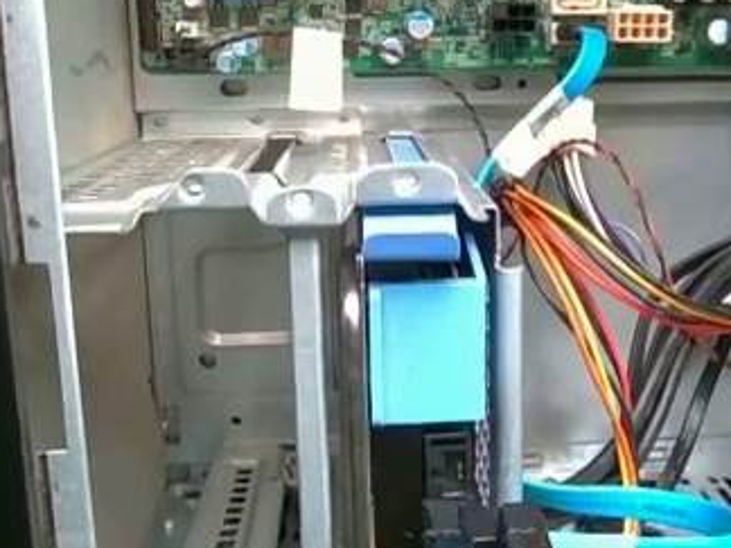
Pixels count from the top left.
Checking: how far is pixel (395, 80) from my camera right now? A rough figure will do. About 30 cm
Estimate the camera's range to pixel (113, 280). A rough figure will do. About 27 cm
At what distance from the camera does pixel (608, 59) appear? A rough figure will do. About 29 cm
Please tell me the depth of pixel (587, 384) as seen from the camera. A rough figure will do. About 33 cm
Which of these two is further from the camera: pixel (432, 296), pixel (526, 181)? Pixel (526, 181)
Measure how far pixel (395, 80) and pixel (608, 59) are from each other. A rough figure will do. About 7 cm
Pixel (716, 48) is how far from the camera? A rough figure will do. About 28 cm
